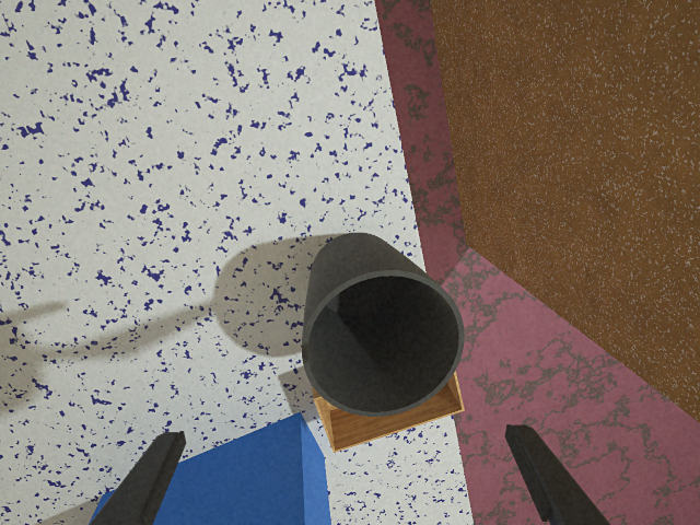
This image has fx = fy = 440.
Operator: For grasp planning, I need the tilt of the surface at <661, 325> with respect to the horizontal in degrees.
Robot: 90°
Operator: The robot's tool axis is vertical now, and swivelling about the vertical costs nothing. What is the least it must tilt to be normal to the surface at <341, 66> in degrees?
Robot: 0°
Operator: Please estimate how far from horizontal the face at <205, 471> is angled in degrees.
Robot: 90°
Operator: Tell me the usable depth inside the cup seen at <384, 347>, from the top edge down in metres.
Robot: 0.102 m
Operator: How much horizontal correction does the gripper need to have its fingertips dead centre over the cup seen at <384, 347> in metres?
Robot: 0.036 m
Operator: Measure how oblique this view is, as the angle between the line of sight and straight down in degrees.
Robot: 21°
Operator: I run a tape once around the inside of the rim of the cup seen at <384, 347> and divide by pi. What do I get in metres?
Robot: 0.080 m
